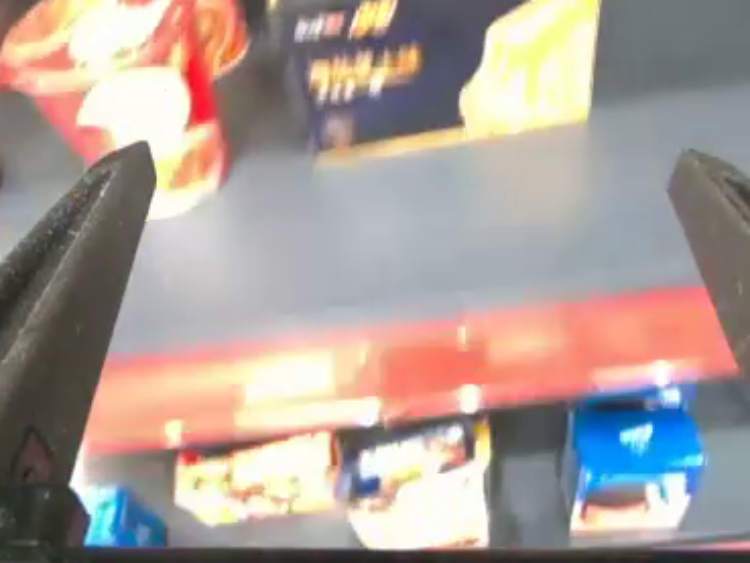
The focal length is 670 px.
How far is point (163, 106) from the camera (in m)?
0.317
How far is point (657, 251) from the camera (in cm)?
30.9
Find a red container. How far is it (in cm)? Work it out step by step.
Location: (100, 57)
Edges: (45, 114), (209, 83)
Size in the image = √((209 - 45)² + (114 - 83)²) = 167 px
True size ≈ 7.7 cm
Depth = focal length · true size / size in the image = 670 · 7.7 / 167 = 30.9 cm
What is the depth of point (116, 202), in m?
0.096
